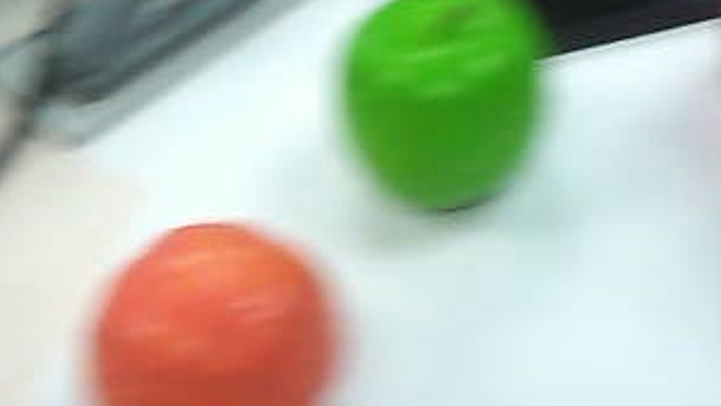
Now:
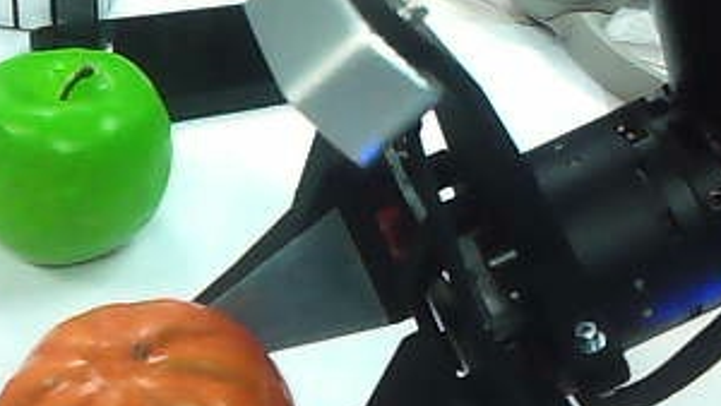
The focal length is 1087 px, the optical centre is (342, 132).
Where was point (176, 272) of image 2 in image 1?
[554, 214]
